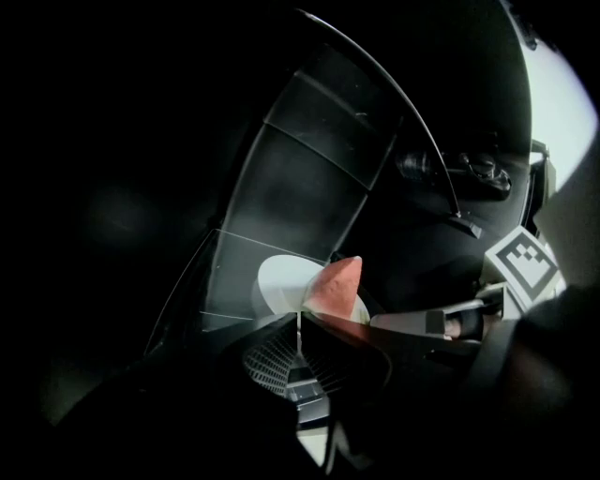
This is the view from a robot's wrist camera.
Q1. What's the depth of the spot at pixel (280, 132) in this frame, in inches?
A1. About 8.6 in

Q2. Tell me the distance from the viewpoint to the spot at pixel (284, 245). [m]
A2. About 0.319 m

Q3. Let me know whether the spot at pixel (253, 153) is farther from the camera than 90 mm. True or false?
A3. True

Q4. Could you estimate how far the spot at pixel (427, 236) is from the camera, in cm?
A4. About 20.4 cm

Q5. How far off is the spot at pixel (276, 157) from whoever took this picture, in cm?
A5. About 23.6 cm

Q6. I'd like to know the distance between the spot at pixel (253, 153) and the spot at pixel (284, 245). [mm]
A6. About 197 mm

